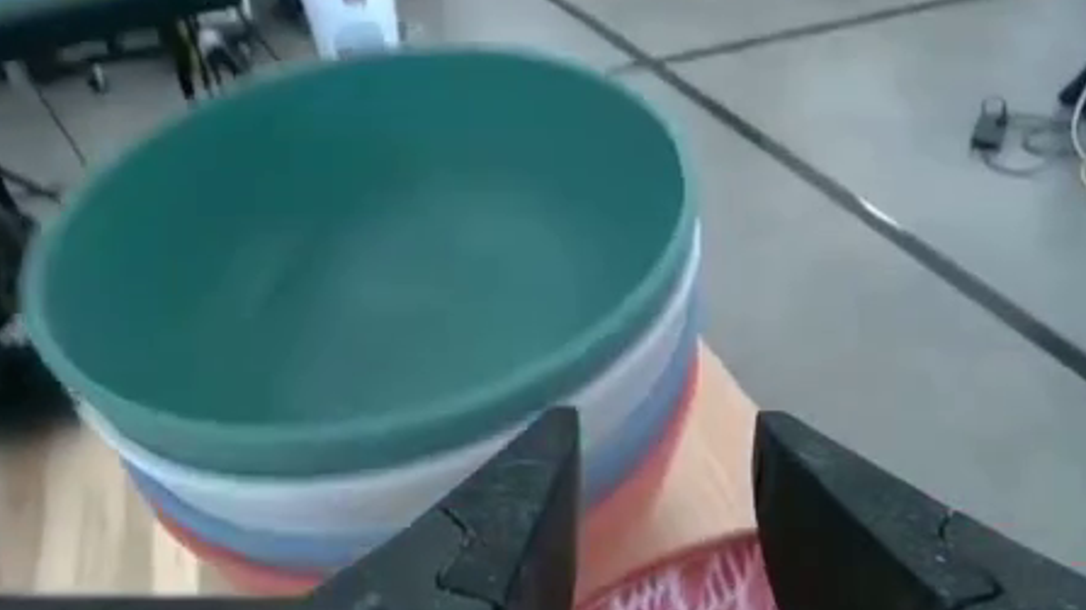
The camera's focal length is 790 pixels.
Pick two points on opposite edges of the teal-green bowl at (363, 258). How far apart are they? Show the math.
Real size: about 14.2 cm
Opposite edges: (44, 360), (681, 166)
Size in pixels = sqrt((681 - 44)^2 + (360 - 166)^2) = 666 px
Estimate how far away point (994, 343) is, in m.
1.741
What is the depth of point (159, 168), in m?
0.211
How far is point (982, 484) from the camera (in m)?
1.447
